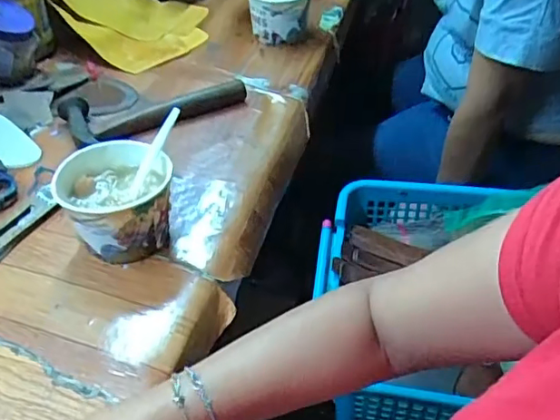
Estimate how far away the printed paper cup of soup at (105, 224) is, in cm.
50.3
